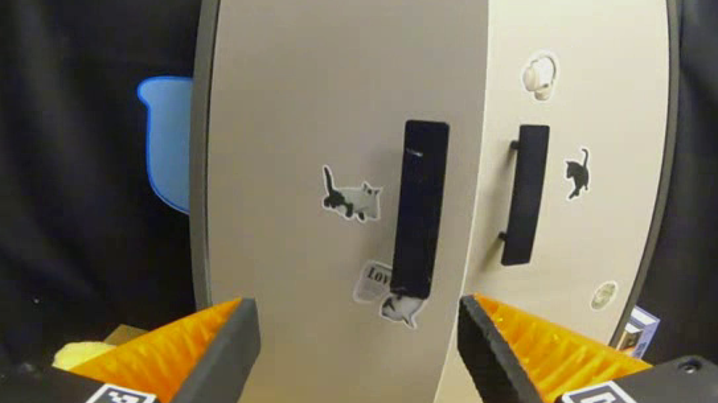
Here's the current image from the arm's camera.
Depth estimate for pixel (414, 41), please.

28.4 centimetres

When you look at this photo, can you tell me which of the two, pixel (329, 202) or pixel (12, 185), is positioned farther away from the camera that took it?

Pixel (12, 185)

What's the camera depth reading for pixel (458, 103)?

28.3 centimetres

